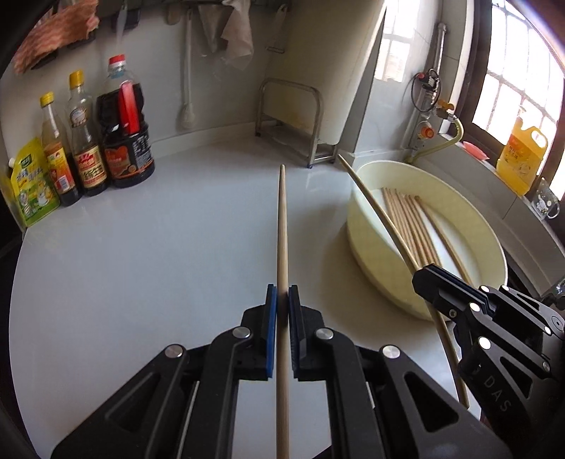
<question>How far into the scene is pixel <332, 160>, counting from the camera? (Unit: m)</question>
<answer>0.463 m.</answer>
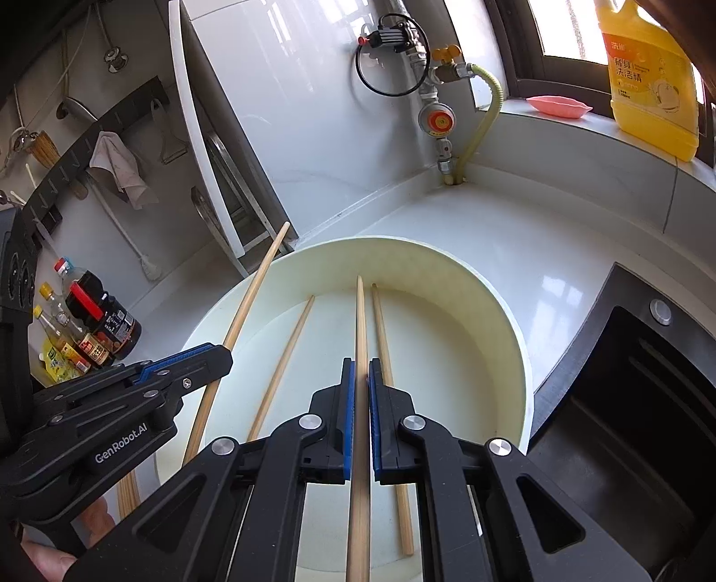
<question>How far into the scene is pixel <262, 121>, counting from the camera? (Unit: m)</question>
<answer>0.265 m.</answer>
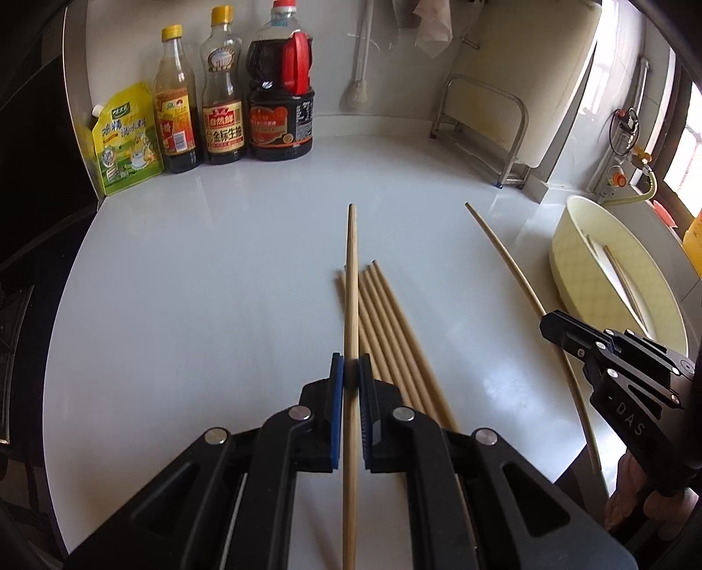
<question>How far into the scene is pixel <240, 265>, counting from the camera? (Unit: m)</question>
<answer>0.226 m.</answer>
